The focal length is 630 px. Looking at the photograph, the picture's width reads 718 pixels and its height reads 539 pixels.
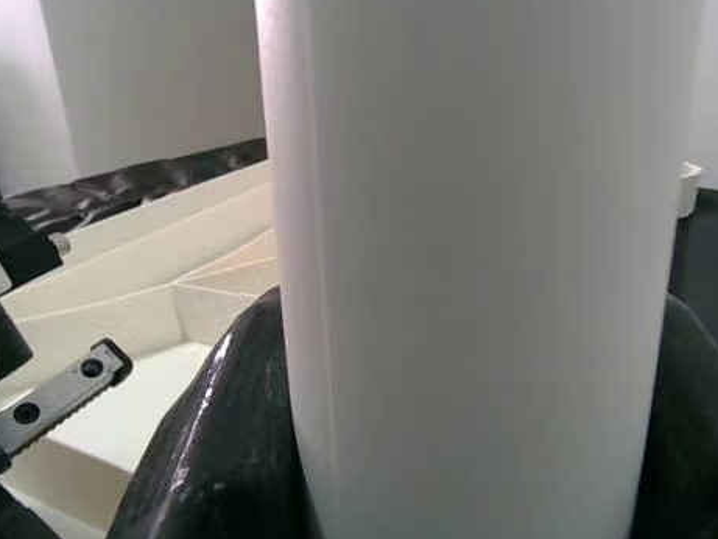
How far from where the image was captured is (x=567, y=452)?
55 mm

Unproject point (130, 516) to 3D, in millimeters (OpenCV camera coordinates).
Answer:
(-20, 22, 57)

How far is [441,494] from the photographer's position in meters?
0.056

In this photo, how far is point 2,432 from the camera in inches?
6.33

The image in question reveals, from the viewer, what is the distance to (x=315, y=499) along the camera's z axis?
6.2 centimetres

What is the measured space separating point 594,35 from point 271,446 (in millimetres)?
46

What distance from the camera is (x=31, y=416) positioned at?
167 millimetres

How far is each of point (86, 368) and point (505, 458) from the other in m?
0.149

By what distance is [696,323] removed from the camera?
6.8 centimetres

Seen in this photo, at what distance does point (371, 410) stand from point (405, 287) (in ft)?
0.038

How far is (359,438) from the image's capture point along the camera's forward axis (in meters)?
0.057

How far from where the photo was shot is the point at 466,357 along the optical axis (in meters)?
0.054

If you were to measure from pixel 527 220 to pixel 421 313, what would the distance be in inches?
0.47

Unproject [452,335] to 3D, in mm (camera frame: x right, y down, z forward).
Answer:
(8, 6, 54)

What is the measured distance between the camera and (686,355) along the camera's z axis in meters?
0.063

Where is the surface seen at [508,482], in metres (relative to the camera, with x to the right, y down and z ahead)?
(0.013, 0.019, 0.056)
